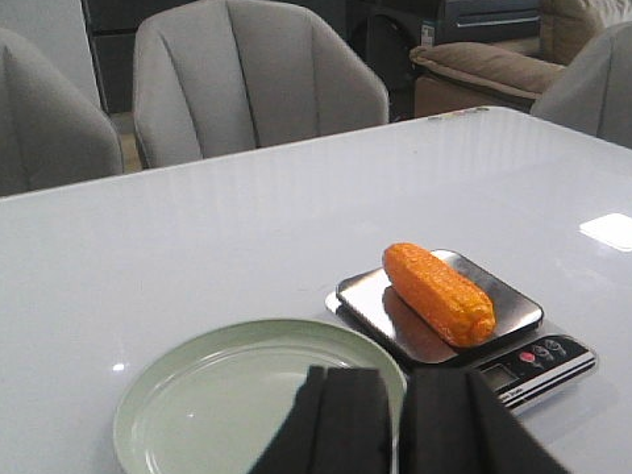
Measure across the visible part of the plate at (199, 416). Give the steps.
Physical size ≈ 19.5 cm
Edge pixels: (120, 462), (381, 347)
Size in pixels = √((381 - 120)² + (462 - 347)²) = 285 px
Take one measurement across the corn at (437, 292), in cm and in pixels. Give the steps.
Physical size ≈ 4.5 cm
Edge pixels: (417, 313), (457, 273)
Size in pixels = √((457 - 417)² + (313 - 273)²) = 57 px
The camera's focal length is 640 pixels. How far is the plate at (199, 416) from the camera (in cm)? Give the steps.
Distance from the camera = focal length · physical size / size in pixels = 640 · 19.5 / 285 = 43.8 cm
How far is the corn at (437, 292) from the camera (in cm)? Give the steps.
Distance from the camera = focal length · physical size / size in pixels = 640 · 4.5 / 57 = 50.5 cm
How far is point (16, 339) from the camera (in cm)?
55.1
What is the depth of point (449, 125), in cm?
110.9
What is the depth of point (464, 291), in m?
0.486
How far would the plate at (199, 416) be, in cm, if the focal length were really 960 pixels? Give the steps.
Distance from the camera = focal length · physical size / size in pixels = 960 · 19.5 / 285 = 65.7 cm
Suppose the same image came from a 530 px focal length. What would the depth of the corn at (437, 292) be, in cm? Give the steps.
Distance from the camera = focal length · physical size / size in pixels = 530 · 4.5 / 57 = 41.8 cm
